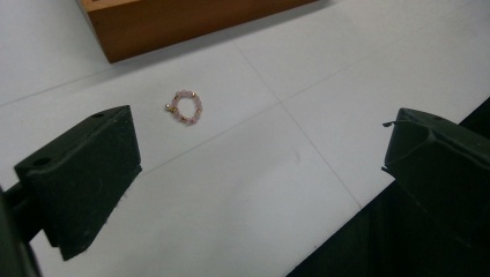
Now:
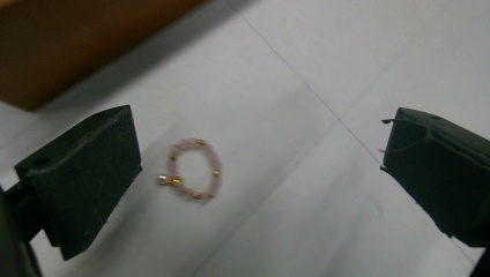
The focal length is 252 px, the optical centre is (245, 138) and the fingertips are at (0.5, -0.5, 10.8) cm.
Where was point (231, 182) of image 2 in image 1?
[205, 119]
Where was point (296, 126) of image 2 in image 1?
[252, 100]
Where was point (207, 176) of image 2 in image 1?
[193, 111]
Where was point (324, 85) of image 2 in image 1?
[274, 83]
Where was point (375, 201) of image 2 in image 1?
[294, 151]
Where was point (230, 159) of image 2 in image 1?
[207, 107]
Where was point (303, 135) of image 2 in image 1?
[255, 105]
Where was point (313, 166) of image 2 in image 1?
[258, 122]
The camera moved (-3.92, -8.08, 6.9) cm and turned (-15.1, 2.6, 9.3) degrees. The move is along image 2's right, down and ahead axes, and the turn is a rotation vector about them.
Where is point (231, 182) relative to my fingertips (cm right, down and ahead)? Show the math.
Same point in image 1: (205, 119)
Lens distortion: small
With the camera's turn undone = (205, 119) rotated by (15.1, -2.6, -9.3) degrees = (182, 57)
Shift in y = 57 - 182 = -125 px
Pixels from centre = 57 - 138 = -81 px
Depth = (focal length * move down - pixels from centre * move ahead) / shift = (252 * (-8.08) - (-81) * 6.9) / (-125) = (-2036.16 - (-558.9)) / (-125) = -1477.26 / (-125) = 11.8 cm
Right of the camera = (x - centre x) * depth / focal length = (231 - 245) * 11.8 / 252 = -0.7 cm
Down from the camera = (y - centre y) * depth / focal length = (182 - 138) * 11.8 / 252 = 2.1 cm
Offset = (right, down, depth) - fingertips = (-0.7, 2.1, 11.8) - (0.5, -0.5, 10.8) = (-1.2, 2.6, 1.0) cm
If I closed now, would that point be between the fingertips? no
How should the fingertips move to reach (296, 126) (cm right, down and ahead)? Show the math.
Same point in image 1: (252, 100)
Lens distortion: small
With the camera's turn undone = (252, 100) rotated by (15.1, -2.6, -9.3) degrees = (228, 28)
Shift in y = 28 - 126 = -98 px
Pixels from centre = 28 - 138 = -110 px
Depth = (focal length * move down - pixels from centre * move ahead) / shift = (252 * (-8.08) - (-110) * 6.9) / (-98) = (-2036.16 - (-759)) / (-98) = -1277.16 / (-98) = 13.0 cm
Right of the camera = (x - centre x) * depth / focal length = (296 - 245) * 13.0 / 252 = 2.6 cm
Down from the camera = (y - centre y) * depth / focal length = (126 - 138) * 13.0 / 252 = -0.6 cm
Offset = (right, down, depth) - fingertips = (2.6, -0.6, 13.0) - (0.5, -0.5, 10.8) = (2.1, -0.1, 2.2) cm
If I closed now, would that point be between the fingertips? no
